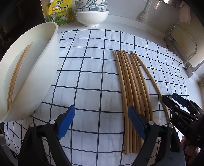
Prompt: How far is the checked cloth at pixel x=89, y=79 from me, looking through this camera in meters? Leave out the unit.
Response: 0.15

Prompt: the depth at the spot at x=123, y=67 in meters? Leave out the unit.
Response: 0.17

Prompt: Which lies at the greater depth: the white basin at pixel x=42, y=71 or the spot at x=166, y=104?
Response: spot at x=166, y=104

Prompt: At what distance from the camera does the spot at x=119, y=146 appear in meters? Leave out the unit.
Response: 0.11

